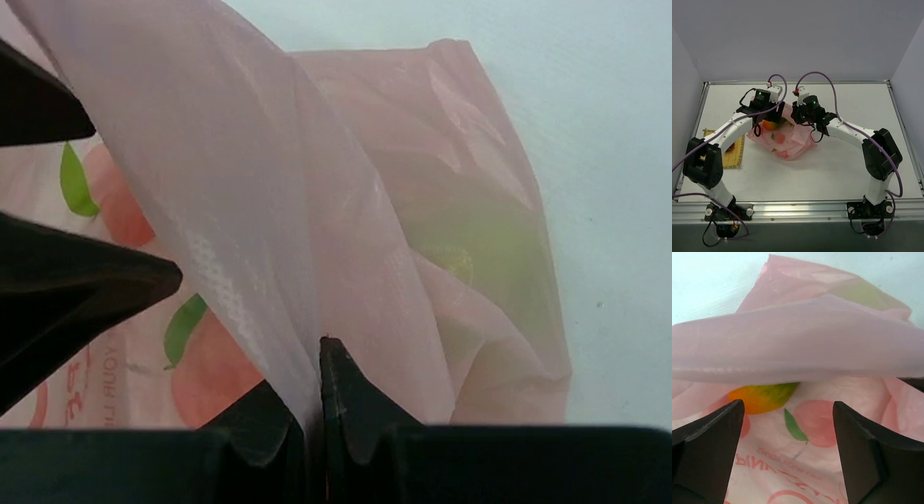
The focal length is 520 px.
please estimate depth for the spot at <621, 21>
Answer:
29 centimetres
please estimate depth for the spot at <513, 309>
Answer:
26 centimetres
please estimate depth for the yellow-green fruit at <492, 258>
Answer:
26 centimetres
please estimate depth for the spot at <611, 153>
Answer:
27 centimetres
